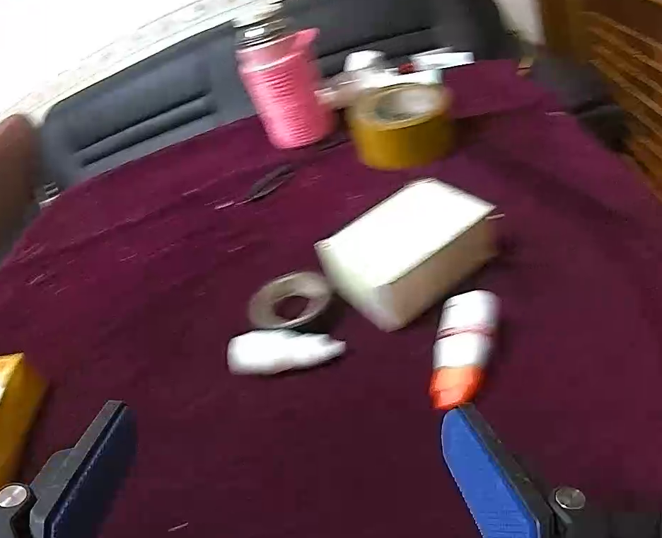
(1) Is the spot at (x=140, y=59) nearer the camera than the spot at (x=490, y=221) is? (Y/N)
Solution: N
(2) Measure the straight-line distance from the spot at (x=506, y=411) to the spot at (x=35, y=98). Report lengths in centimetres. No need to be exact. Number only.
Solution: 217
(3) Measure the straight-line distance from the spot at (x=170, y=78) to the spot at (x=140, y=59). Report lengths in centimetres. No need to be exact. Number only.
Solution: 32
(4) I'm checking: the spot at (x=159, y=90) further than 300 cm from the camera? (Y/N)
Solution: N
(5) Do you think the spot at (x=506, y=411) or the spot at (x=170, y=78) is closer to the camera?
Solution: spot at (x=506, y=411)
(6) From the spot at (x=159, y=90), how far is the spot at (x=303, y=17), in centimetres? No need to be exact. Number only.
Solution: 58
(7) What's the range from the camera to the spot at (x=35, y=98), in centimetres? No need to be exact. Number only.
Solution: 156
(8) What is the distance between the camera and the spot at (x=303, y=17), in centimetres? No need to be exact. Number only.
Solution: 131
